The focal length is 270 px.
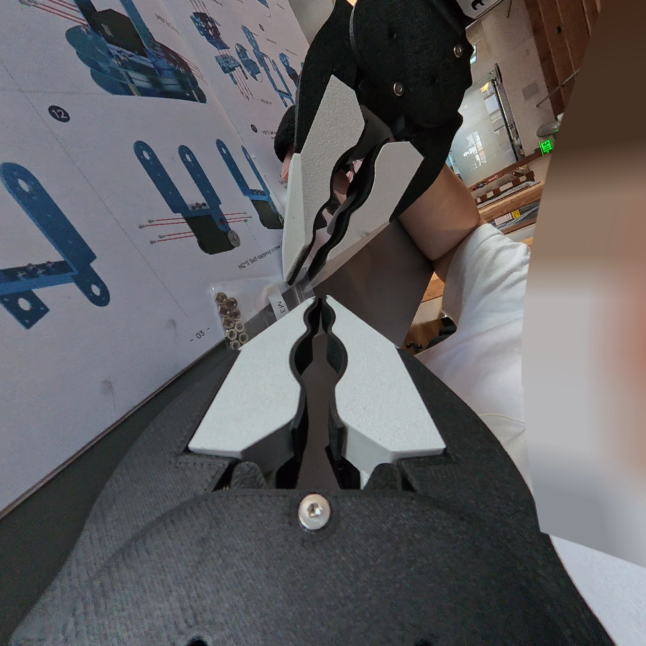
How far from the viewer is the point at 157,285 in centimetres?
10.6

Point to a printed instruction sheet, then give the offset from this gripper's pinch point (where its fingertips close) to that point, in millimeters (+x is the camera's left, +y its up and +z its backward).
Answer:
[105,279], offset (74, 1, 59)

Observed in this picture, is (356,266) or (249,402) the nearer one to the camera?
(249,402)

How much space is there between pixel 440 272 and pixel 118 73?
415 mm

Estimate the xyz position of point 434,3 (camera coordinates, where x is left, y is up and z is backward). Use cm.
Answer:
(-5.6, 16.1, -13.7)

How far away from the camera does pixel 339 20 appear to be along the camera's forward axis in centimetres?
12.8

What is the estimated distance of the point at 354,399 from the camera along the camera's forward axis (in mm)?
77

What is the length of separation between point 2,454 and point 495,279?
397mm

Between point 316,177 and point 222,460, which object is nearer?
point 222,460

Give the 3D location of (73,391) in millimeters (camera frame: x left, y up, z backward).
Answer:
(75, -20, -81)

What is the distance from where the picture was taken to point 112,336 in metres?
0.09

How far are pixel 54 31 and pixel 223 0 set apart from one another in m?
0.16

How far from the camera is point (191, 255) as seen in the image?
118mm

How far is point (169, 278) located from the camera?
0.359 ft

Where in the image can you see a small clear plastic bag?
(251, 297)

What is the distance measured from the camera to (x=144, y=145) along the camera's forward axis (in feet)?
0.36

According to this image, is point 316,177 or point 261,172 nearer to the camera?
point 316,177

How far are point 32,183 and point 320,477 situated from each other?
168 mm

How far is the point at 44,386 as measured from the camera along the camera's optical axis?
0.08 metres
